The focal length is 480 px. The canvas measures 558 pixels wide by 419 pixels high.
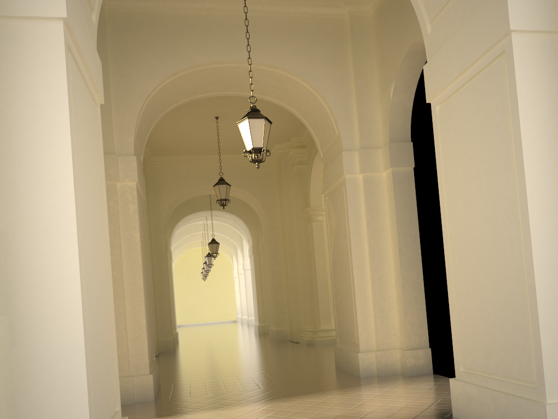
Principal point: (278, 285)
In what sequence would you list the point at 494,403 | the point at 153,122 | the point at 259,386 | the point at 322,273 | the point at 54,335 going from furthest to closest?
the point at 322,273 → the point at 153,122 → the point at 259,386 → the point at 494,403 → the point at 54,335

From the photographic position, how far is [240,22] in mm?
8277

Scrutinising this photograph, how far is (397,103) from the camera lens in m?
8.11

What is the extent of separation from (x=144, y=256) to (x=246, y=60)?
384 cm

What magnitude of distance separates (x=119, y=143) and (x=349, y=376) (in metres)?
5.56

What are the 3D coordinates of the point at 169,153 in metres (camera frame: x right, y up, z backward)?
(-3.64, 4.39, -15.80)

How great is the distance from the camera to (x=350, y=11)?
8514 millimetres

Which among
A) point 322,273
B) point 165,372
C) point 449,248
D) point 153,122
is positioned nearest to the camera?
point 449,248

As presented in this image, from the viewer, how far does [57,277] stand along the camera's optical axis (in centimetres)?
334

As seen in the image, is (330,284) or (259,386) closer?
(259,386)

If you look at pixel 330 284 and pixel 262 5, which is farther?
pixel 330 284

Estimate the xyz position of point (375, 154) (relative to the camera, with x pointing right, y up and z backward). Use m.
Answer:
(1.72, 2.33, -8.47)

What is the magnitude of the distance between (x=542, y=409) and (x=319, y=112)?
678cm

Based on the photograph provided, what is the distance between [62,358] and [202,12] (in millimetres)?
7081

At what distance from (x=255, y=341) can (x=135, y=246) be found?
34.5ft

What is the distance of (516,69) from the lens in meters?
4.06

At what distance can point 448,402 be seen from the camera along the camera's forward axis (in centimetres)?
600

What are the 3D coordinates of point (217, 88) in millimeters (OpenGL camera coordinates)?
(-1182, 3804, -9197)

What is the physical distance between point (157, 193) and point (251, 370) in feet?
28.1

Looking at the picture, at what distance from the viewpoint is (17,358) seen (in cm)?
327

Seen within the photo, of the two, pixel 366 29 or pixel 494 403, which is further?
pixel 366 29

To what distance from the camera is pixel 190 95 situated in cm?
922

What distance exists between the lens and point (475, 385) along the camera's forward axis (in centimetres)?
491
